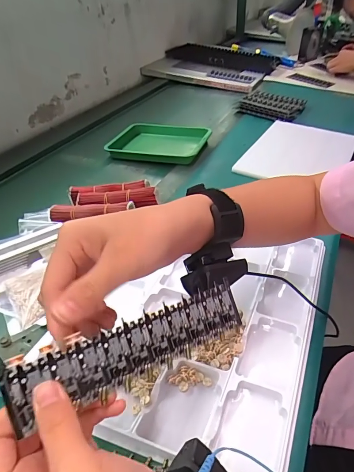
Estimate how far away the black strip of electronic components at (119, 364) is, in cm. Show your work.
Edges: (6, 407), (233, 296)
True size ≈ 17.1 cm
Size in pixels = √((233 - 6)² + (407 - 296)²) = 253 px
Focal length ≈ 330 px
Depth = focal length × true size / size in pixels = 330 × 17.1 / 253 = 22.3 cm
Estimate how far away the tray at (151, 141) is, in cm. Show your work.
Edges: (111, 140), (204, 147)
True size ≈ 22.2 cm
Size in pixels = √((204 - 111)² + (147 - 140)²) = 93 px
Depth = focal length × true size / size in pixels = 330 × 22.2 / 93 = 78.8 cm
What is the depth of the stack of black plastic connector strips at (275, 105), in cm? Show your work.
Edges: (240, 100), (302, 112)
True size ≈ 18.3 cm
Size in pixels = √((302 - 240)² + (112 - 100)²) = 63 px
Depth = focal length × true size / size in pixels = 330 × 18.3 / 63 = 95.9 cm
